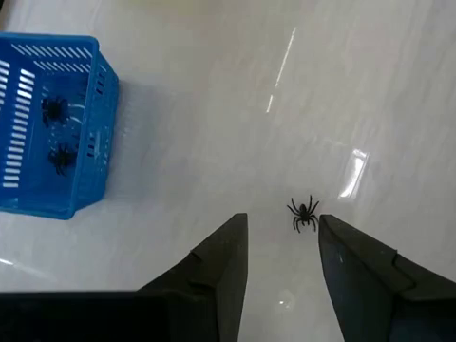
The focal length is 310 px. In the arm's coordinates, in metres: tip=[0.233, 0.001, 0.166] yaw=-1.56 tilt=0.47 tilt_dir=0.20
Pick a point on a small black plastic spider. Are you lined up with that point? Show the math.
Small black plastic spider: pixel (304, 213)
Where the gripper would land: (286, 216)
Gap right in the picture ≈ 0.016 m
Gap up in the picture ≈ 0.004 m
Picture right, in the arm's axes = (cos(yaw), sin(yaw)) = (cos(-1.56), sin(-1.56)) = (0.011, -1.000)
Picture up, in the arm's axes = (-sin(yaw), cos(yaw)) = (1.000, 0.011)
Move = gap right × picture right + gap up × picture up = 0.016 × (0.011, -1.000) + 0.004 × (1.000, 0.011) = (0.004, -0.016) m
New position = tip + move = (0.233, 0.001) + (0.004, -0.016) = (0.237, -0.015) m
Length of the move = √(0.004² + (-0.016)²) = 0.016 m
Lined up (within 0.02 m)? 0.016 < 0.02, so yes
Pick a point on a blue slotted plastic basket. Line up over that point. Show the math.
Blue slotted plastic basket: pixel (2, 123)
Where the gripper would land: (286, 216)
Gap right in the picture ≈ -0.264 m
Gap up in the picture ≈ 0.088 m
Picture right, in the arm's axes = (cos(yaw), sin(yaw)) = (cos(-1.56), sin(-1.56)) = (0.011, -1.000)
Picture up, in the arm's axes = (-sin(yaw), cos(yaw)) = (1.000, 0.011)
Move = gap right × picture right + gap up × picture up = -0.264 × (0.011, -1.000) + 0.088 × (1.000, 0.011) = (0.085, 0.265) m
New position = tip + move = (0.233, 0.001) + (0.085, 0.265) = (0.318, 0.266) m
Length of the move = √(0.085² + 0.265²) = 0.278 m
Already lined up (within 0.02 m)? 0.278 ≥ 0.02, so no
